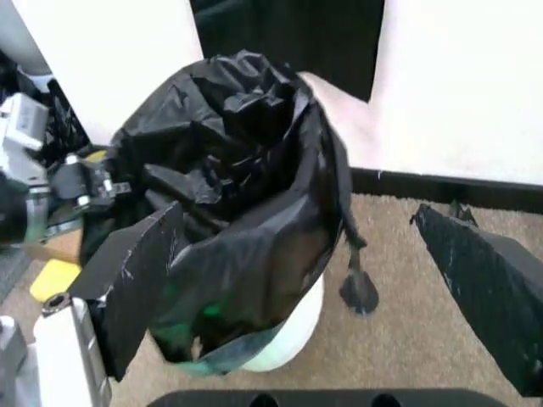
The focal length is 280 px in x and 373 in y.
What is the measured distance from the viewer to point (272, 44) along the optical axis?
0.464 metres

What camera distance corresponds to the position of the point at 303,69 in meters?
0.490

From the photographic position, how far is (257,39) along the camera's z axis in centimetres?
45.9

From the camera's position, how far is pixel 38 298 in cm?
56.1

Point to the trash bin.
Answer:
(284, 335)
